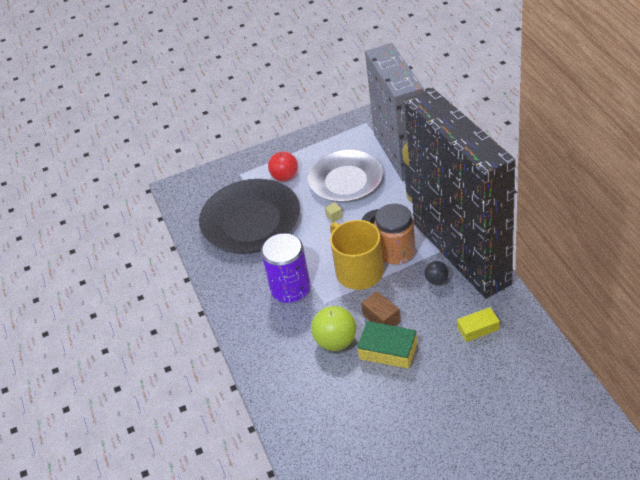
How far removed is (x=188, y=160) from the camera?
3.54 metres

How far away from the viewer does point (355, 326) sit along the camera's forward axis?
1.69 meters

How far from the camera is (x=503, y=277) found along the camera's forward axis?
1.73 m

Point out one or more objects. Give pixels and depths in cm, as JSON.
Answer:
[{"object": "block", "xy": [333, 212], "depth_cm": 190.2}]

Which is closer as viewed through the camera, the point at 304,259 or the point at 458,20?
the point at 304,259

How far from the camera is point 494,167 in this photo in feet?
5.03

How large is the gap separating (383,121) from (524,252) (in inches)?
33.55

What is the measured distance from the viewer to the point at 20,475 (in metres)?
2.72

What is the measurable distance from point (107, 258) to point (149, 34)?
125.1 centimetres

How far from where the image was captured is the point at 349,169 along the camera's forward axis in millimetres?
2008

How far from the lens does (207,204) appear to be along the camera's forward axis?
1.96 metres

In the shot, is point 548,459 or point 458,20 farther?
point 458,20

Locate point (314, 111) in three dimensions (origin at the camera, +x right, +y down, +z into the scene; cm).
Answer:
(-2.0, -46.7, 364.4)

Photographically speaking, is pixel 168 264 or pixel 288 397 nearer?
pixel 288 397

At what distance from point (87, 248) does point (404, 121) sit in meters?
1.72

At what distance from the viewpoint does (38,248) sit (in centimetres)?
332.7

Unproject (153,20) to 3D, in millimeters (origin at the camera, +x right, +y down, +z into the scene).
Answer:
(-696, -917, 4187)

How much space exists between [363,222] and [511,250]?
0.27 metres
